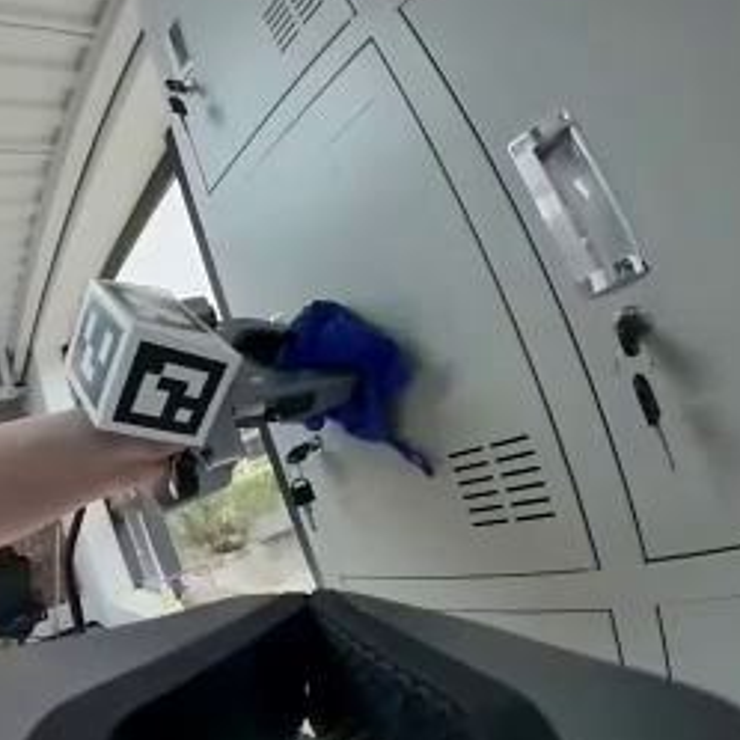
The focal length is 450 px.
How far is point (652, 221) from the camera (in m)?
0.198
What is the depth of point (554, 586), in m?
0.270
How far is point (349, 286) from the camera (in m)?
0.364
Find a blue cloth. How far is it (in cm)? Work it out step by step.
Location: (325, 334)
Endpoints: (348, 430), (385, 336)
Size in pixels = sqrt((385 - 348)**2 + (430 - 336)**2) = 101 px
Physical size ~ 7.7 cm
Depth = focal length * physical size / size in pixels = 450 * 7.7 / 101 = 34.3 cm
